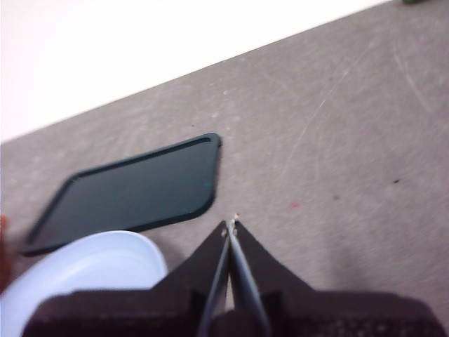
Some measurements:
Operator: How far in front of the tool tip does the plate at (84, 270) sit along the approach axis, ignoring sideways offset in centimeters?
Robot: ~15.7cm
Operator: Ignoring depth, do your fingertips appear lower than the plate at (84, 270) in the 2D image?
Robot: No
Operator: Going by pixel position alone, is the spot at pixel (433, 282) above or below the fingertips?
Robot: Below
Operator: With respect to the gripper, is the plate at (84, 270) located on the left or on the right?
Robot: Left
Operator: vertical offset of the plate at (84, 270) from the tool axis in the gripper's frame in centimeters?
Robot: Down 14.9cm
